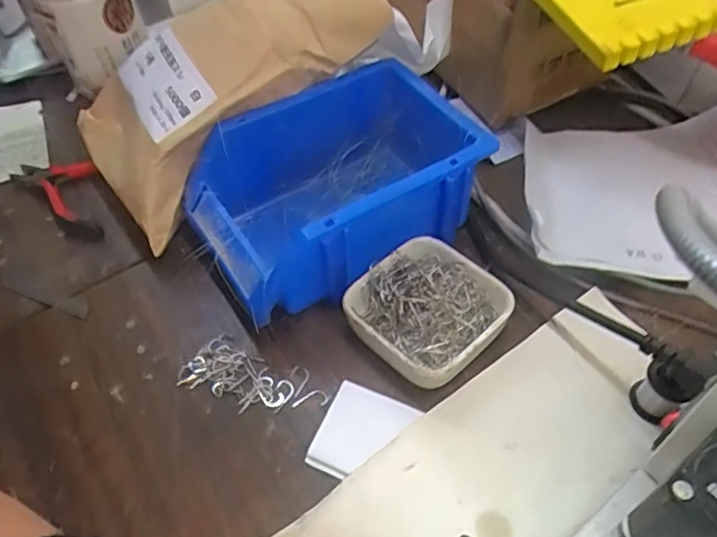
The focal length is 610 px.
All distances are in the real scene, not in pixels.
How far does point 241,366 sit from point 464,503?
6.08 inches

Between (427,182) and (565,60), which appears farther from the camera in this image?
(565,60)

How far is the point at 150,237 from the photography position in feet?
1.36

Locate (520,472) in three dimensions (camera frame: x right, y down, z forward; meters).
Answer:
(0.087, 0.109, 0.326)

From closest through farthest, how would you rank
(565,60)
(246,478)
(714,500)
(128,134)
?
(714,500) < (246,478) < (128,134) < (565,60)

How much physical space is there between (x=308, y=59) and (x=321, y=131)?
53 mm

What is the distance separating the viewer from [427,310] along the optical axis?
0.36 m

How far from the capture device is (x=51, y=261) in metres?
0.44

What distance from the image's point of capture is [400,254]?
39.1cm

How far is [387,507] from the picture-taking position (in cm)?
31.7

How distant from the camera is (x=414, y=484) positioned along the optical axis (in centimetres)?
32.4

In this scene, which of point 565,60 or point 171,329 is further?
point 565,60

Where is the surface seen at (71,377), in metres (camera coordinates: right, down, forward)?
(-0.178, 0.068, 0.379)

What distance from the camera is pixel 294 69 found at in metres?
0.40

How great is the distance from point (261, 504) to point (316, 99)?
0.27 metres

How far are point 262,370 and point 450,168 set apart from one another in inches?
6.69

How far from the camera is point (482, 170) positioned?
47.4cm

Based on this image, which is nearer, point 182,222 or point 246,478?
point 246,478

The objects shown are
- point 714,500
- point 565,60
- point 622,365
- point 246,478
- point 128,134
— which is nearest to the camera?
point 714,500

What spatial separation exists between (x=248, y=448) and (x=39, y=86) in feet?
1.35

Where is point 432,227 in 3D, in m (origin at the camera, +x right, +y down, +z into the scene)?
(0.049, -0.027, 0.403)

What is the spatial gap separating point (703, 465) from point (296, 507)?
0.20m

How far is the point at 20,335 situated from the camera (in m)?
0.40
